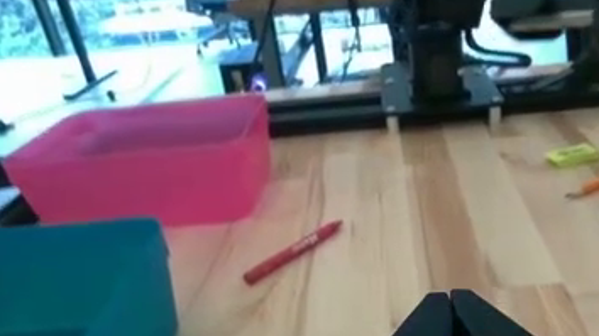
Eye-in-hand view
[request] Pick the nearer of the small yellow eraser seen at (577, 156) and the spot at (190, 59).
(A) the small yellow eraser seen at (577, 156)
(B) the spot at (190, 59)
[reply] (A) the small yellow eraser seen at (577, 156)
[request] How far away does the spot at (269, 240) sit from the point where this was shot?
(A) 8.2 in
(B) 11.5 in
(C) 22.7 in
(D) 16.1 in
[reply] (D) 16.1 in
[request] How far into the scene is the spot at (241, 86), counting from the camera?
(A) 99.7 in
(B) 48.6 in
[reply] (A) 99.7 in
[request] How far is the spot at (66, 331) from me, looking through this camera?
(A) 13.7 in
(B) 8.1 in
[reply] (A) 13.7 in
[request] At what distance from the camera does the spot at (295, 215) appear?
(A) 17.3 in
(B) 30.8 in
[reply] (A) 17.3 in
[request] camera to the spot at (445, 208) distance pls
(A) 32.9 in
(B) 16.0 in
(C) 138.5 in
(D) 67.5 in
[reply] (B) 16.0 in
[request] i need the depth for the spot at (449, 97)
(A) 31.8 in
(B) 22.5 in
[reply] (B) 22.5 in
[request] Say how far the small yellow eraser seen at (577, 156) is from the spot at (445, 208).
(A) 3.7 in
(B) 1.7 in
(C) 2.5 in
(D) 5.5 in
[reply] (D) 5.5 in
